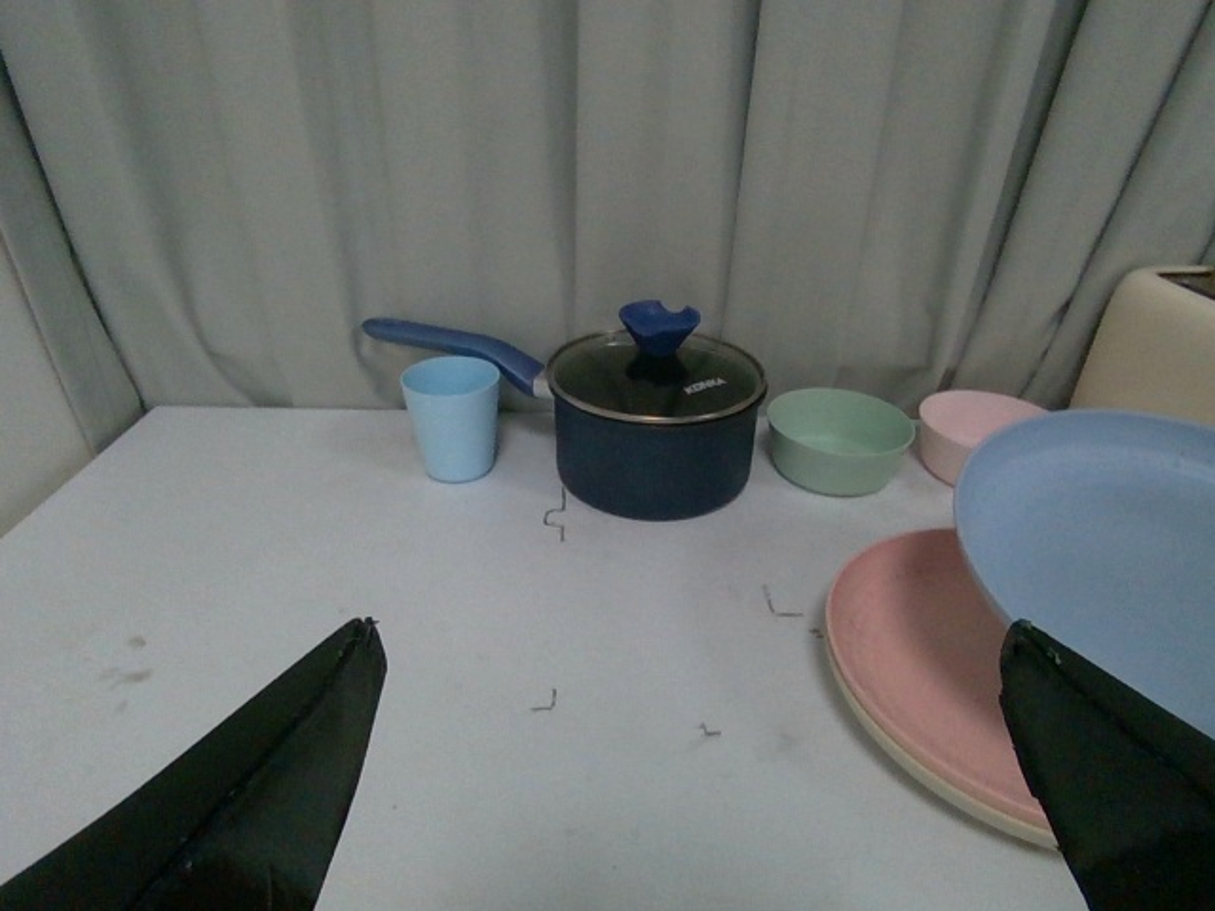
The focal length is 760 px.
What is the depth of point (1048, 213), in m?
0.59
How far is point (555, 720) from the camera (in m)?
0.41
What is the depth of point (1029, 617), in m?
0.36
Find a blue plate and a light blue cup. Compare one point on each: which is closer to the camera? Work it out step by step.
Blue plate: at (1083, 507), depth ≈ 41.3 cm
Light blue cup: at (448, 390), depth ≈ 62.0 cm
Compare the depths: 41.3 < 62.0
Closer: blue plate
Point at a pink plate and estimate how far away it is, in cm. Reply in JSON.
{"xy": [914, 631], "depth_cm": 45.5}
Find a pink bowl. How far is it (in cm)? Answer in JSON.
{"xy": [959, 418], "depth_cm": 67.8}
